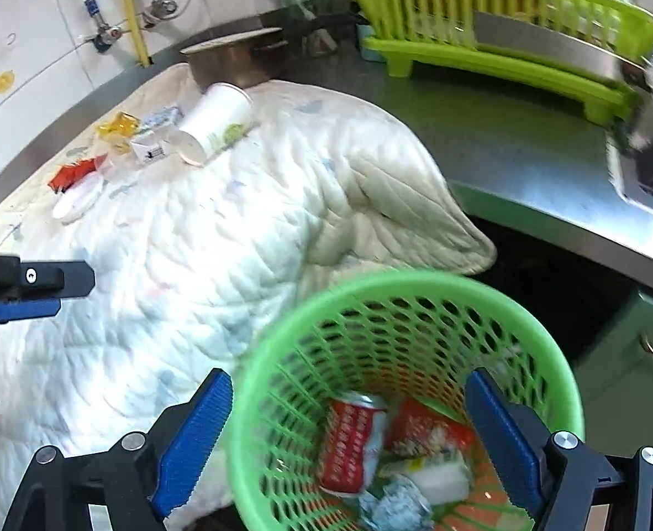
Operator: Less than 14cm between the lens and the red can? Write 1 for yes and 0 for no.
Robot: 0
Operator: Quick one: depth of the green dish rack near <494, 64>? In centimeters, please. A rough figure will do.
Robot: 33cm
Operator: Where in the image can you see the steel counter?
Robot: <541, 166>
